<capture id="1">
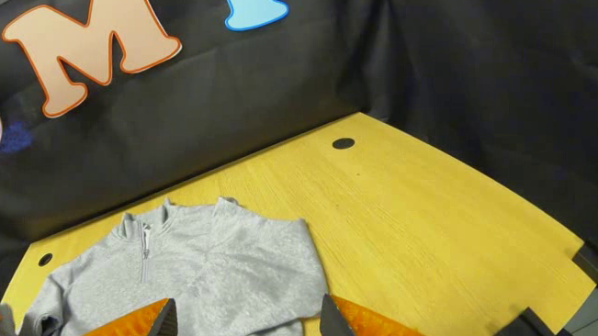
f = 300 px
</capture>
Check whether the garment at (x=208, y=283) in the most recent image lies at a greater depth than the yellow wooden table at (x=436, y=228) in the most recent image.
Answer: No.
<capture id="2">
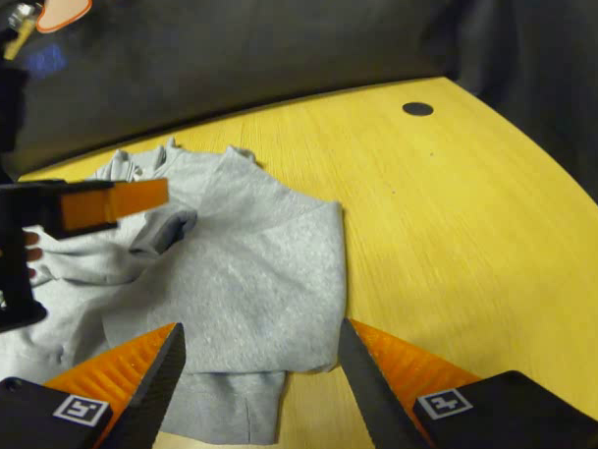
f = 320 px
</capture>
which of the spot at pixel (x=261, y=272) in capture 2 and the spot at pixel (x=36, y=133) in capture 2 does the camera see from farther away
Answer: The spot at pixel (x=36, y=133) in capture 2.
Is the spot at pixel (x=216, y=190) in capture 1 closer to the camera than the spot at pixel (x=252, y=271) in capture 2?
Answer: No.
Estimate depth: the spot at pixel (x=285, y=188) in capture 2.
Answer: 38.7cm.
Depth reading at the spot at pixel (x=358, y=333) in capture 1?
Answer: 10.6cm.
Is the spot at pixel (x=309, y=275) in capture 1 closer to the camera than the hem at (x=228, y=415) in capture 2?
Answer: No.
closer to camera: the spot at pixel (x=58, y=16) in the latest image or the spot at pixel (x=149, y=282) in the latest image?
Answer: The spot at pixel (x=149, y=282) in the latest image.
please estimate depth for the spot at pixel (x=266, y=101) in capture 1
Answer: 73.5cm.
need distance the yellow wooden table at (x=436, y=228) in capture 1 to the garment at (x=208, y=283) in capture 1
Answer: 35.5cm.
